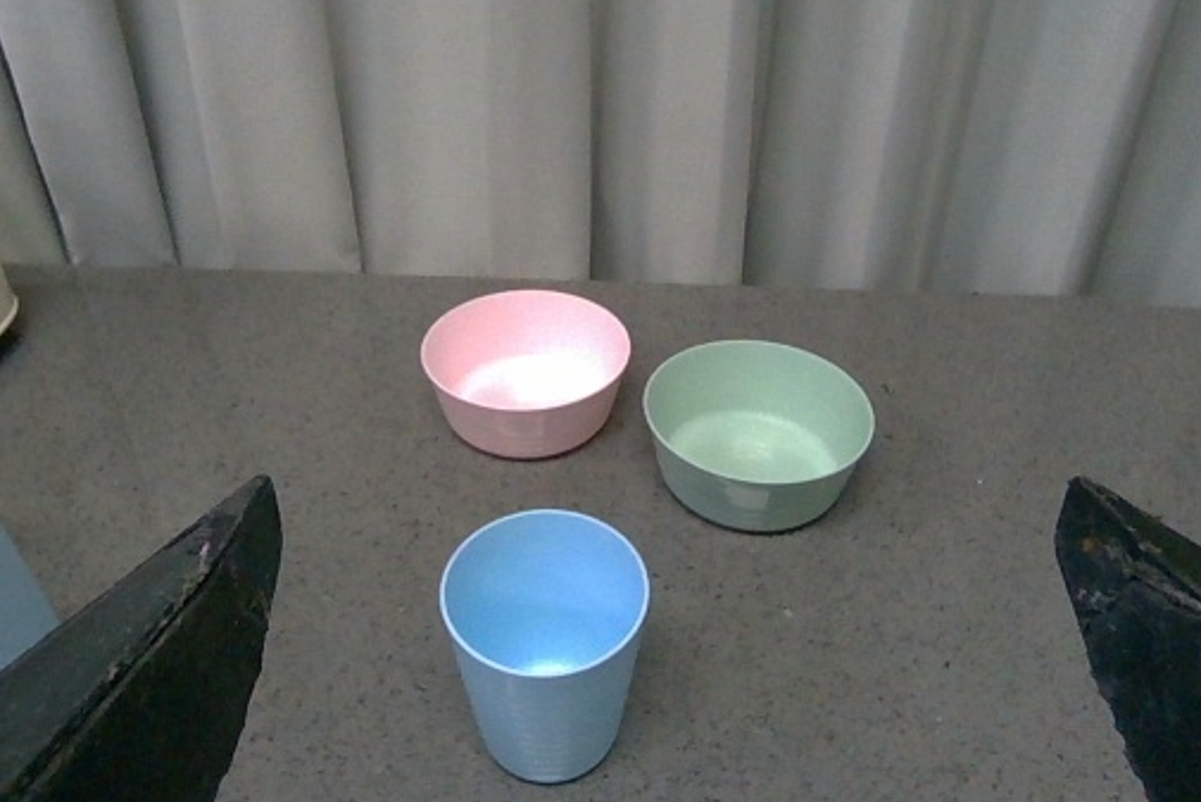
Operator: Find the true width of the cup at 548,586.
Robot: approx. 7.3 cm
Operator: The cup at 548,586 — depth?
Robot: approx. 39.9 cm
